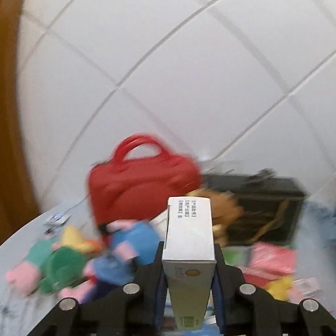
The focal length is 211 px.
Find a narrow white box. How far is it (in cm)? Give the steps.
Location: (188, 238)
Edges: (162, 266), (215, 260)
Size in pixels = √((215 − 162)² + (266 − 260)²) = 53 px
Actual size ≈ 2.4 cm
Distance = focal length × actual size ÷ size in pixels = 211 × 2.4 ÷ 53 = 9.6 cm
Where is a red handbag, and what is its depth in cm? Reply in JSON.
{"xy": [140, 183], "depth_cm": 46.7}
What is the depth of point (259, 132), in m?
0.683
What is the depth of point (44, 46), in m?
0.492
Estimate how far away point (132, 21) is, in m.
0.497
